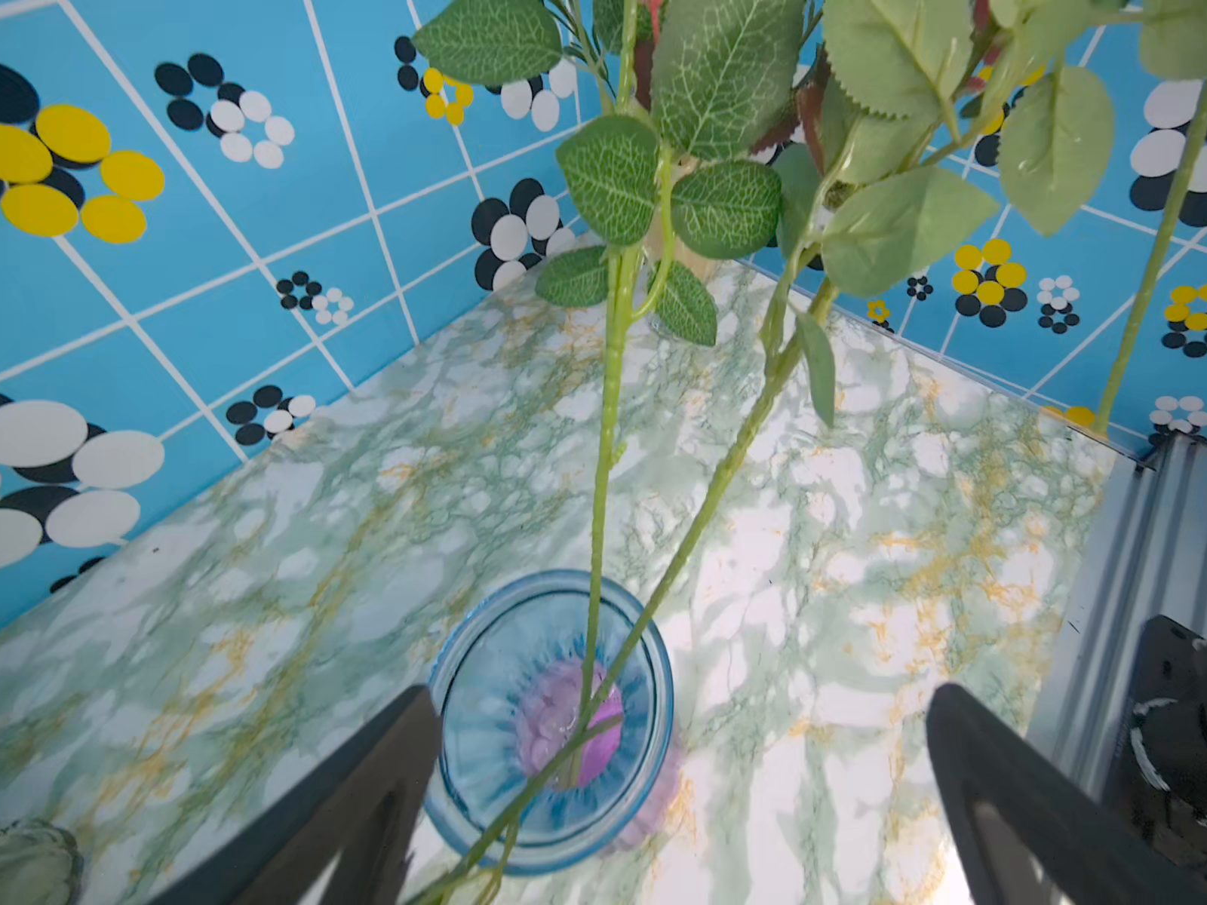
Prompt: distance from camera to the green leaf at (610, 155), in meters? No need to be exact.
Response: 0.13 meters

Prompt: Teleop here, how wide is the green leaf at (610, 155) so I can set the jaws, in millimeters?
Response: 25 millimeters

